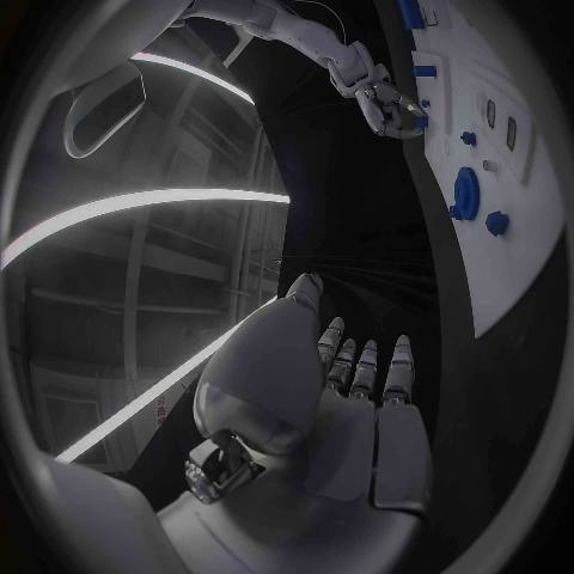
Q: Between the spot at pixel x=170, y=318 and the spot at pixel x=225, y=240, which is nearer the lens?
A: The spot at pixel x=170, y=318.
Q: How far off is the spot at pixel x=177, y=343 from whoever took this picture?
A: Around 2.09 m.
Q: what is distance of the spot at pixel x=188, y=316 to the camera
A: Around 2.22 m.
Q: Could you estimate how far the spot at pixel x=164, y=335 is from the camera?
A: Around 1.93 m.
